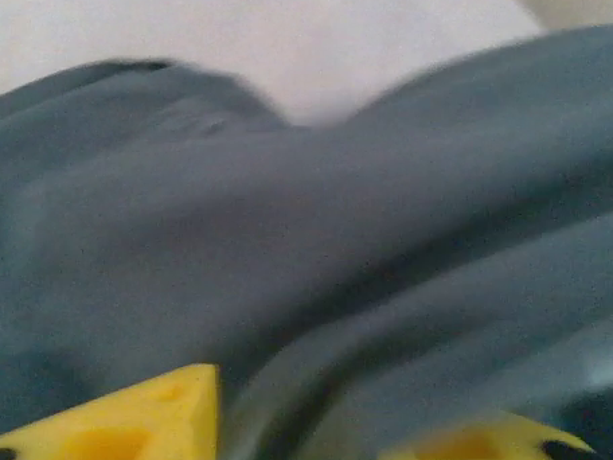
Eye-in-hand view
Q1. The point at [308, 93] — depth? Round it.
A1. Around 36 cm.

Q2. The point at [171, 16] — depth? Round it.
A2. Around 32 cm.

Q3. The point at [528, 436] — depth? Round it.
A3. Around 7 cm.

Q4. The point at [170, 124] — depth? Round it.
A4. Around 27 cm.

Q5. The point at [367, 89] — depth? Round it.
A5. Around 39 cm.

